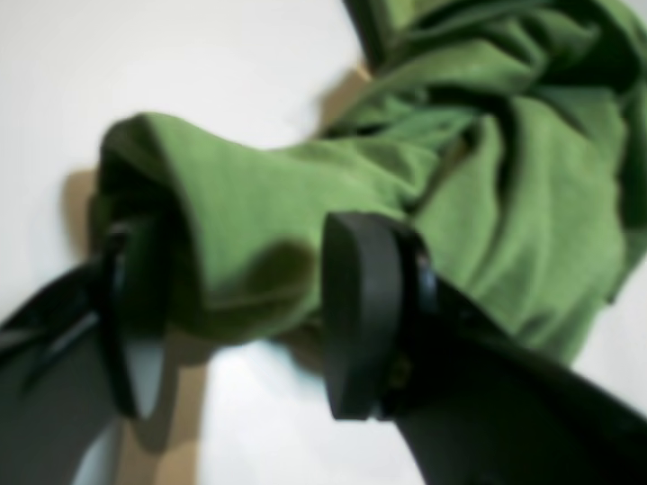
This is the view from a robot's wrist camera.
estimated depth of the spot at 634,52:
16.8 cm
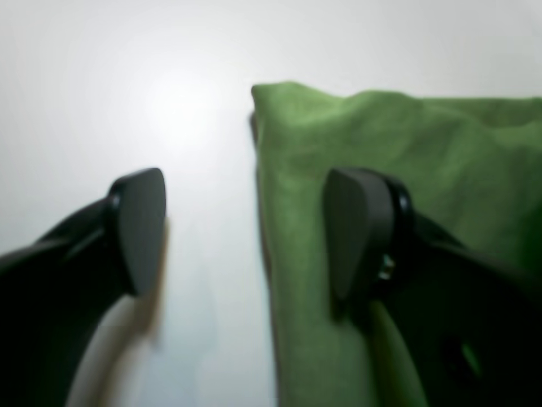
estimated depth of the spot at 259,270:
13.3 cm
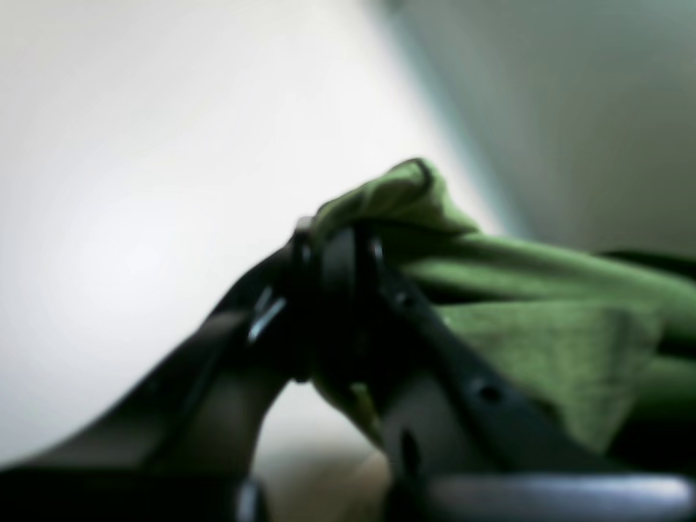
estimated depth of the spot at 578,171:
69.0 cm
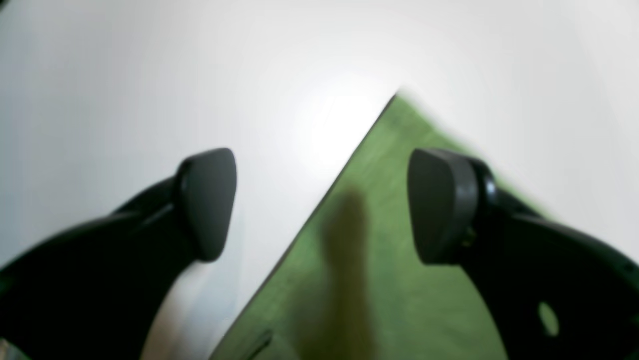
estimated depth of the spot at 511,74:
20.7 cm
